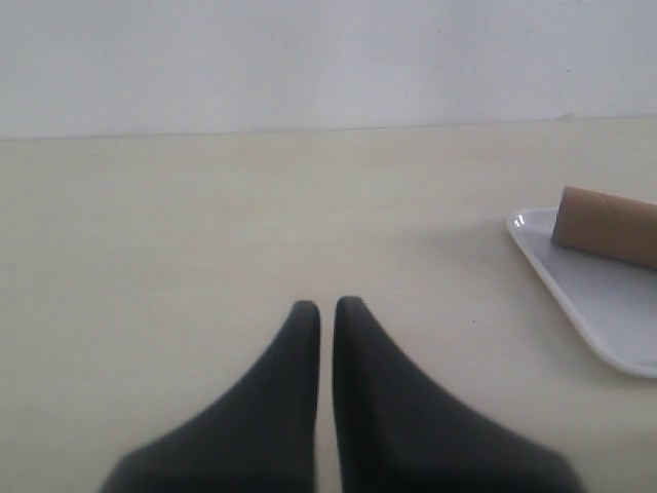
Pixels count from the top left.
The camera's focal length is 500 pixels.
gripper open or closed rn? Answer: The gripper looks closed or nearly so, with only a thin gap between the fingers.
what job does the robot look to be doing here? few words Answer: Probably a tabletop pick-and-place
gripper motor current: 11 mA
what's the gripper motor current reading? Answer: 11 mA
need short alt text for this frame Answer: Wrist camera view of a mostly bare tabletop
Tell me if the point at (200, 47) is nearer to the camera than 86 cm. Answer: yes
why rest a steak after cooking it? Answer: Resting lets the juices settle back through the meat so fewer run out when you cut it.
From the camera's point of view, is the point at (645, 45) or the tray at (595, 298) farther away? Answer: the point at (645, 45)
